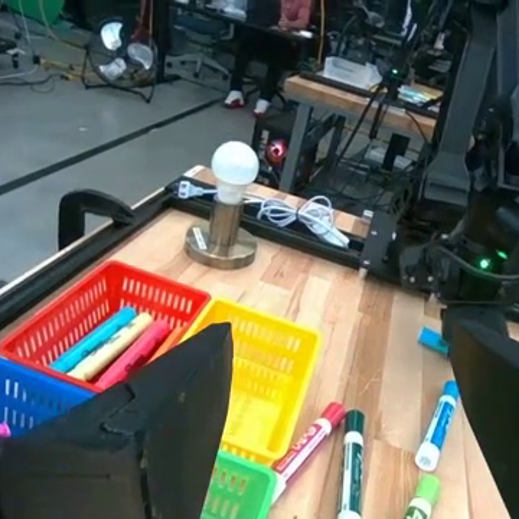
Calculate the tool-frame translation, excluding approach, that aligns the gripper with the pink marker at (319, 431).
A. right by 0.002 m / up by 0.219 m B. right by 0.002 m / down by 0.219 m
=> B.
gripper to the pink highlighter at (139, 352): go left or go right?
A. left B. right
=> A.
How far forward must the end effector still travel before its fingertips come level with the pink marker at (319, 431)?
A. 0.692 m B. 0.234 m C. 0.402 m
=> B.
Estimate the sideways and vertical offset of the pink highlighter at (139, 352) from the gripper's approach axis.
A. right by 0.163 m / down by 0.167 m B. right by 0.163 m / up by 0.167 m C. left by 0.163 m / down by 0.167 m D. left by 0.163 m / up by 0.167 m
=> C.
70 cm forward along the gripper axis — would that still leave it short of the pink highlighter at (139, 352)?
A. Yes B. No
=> B.
